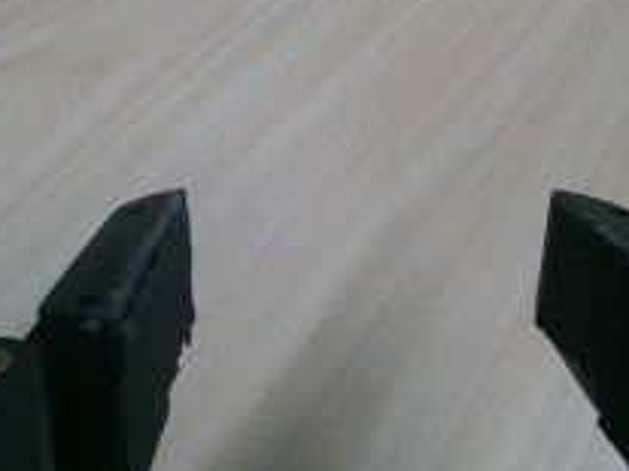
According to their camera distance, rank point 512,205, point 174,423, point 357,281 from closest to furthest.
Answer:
point 174,423 < point 357,281 < point 512,205

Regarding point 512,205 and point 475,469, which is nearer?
point 475,469

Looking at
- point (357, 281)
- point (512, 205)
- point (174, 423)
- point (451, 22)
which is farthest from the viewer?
point (451, 22)

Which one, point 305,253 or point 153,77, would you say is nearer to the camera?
point 305,253

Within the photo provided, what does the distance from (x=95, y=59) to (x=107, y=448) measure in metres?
0.146

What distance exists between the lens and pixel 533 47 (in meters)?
0.230

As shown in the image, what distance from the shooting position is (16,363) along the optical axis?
0.066 metres

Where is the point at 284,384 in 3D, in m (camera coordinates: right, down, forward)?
(-0.007, 0.033, 0.150)

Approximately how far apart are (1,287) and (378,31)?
14.1 centimetres

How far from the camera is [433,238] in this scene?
7.02 inches

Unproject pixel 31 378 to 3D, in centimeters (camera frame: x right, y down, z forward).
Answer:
(-2.7, 1.4, 6.4)

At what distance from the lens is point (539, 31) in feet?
0.774

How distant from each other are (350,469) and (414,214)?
7.1 cm

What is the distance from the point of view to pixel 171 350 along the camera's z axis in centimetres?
8.7

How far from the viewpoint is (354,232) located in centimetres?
17.5

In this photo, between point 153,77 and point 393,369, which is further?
point 153,77

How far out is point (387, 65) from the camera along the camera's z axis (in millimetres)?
211

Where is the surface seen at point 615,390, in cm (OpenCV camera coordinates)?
(3.8, 2.0, 8.5)

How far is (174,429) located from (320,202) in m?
0.070

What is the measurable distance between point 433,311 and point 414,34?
0.340ft

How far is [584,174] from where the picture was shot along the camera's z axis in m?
0.202

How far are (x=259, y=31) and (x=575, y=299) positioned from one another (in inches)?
5.78

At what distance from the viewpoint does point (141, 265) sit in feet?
0.258
